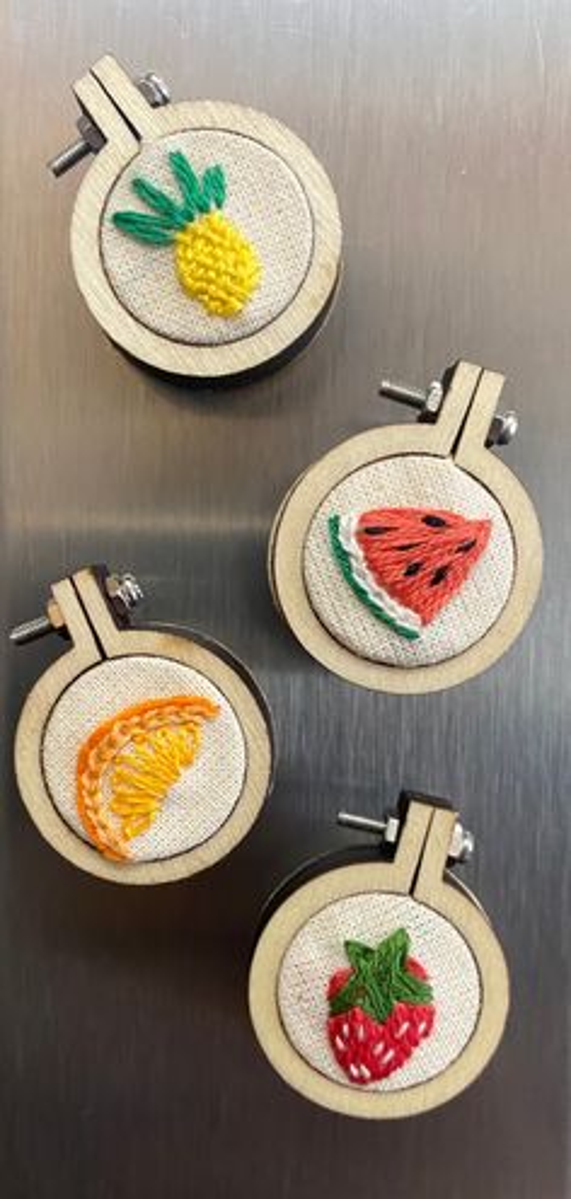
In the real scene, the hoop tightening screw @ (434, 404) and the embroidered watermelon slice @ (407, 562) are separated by 27 millimeters, point to point.
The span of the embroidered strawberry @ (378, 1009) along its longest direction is 26 millimeters.
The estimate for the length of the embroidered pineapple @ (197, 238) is 26 millimeters.
